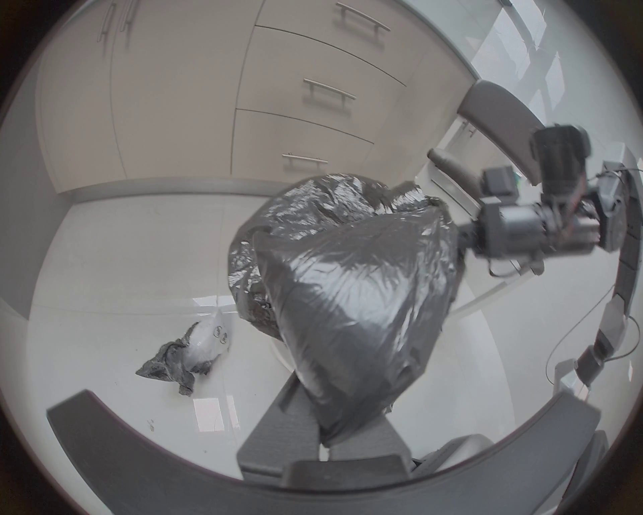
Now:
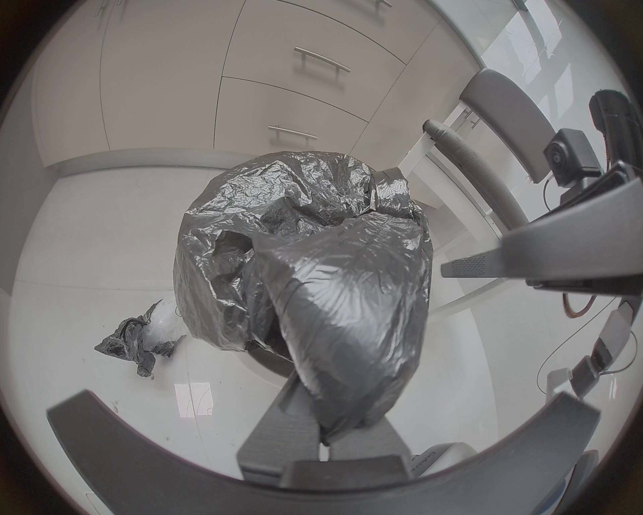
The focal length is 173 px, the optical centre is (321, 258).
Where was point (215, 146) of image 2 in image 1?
[232, 174]
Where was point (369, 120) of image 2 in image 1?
[374, 141]
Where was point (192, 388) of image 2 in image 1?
[228, 403]
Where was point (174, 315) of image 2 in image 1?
[212, 336]
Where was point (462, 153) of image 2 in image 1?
[464, 178]
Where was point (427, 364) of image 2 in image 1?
[442, 367]
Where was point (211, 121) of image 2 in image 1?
[228, 151]
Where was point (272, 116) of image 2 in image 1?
[285, 144]
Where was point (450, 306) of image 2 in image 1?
[460, 311]
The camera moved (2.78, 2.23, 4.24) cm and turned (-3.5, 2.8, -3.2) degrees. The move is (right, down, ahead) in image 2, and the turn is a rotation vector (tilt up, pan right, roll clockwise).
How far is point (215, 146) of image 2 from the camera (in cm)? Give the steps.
In image 1: (232, 174)
Lens distortion: too large to triangulate
Depth ≈ 42.4 cm
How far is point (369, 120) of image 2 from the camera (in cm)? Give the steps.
In image 1: (374, 141)
Lens distortion: too large to triangulate
Depth ≈ 46.1 cm
